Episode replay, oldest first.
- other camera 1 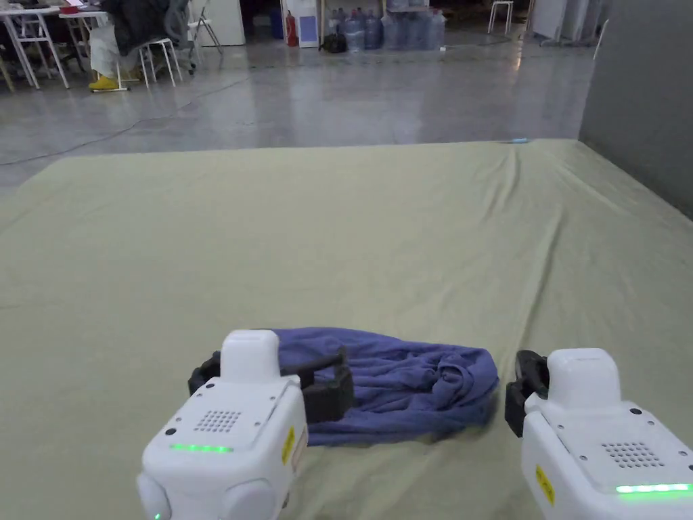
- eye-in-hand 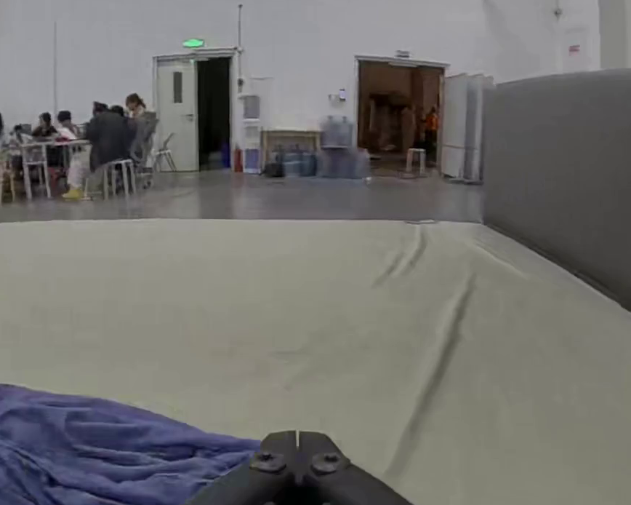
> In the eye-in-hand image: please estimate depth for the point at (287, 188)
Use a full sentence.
The scene depth at the point at (287, 188) is 557.5 centimetres.
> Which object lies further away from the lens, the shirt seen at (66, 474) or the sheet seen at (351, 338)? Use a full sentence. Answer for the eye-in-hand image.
Measured from the camera, the farther of the shirt seen at (66, 474) and the sheet seen at (351, 338) is the sheet.
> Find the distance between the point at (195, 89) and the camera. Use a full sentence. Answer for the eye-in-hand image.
The range from the camera to the point at (195, 89) is 665.3 centimetres.
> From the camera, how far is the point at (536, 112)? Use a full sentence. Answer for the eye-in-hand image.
The point at (536, 112) sits 105.2 centimetres from the camera.
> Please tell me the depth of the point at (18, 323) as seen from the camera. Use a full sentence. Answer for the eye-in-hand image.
The point at (18, 323) has a depth from the camera of 61.6 centimetres.
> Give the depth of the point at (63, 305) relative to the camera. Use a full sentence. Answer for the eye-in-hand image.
The estimated depth of the point at (63, 305) from the camera is 69.8 centimetres.
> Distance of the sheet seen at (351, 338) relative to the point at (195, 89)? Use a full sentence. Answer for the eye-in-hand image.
In the real scene, the point at (195, 89) and the sheet seen at (351, 338) are separated by 704.4 centimetres, point to point.
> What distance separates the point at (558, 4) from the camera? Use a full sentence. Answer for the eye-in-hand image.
The distance between the lens and the point at (558, 4) is 646.8 centimetres.
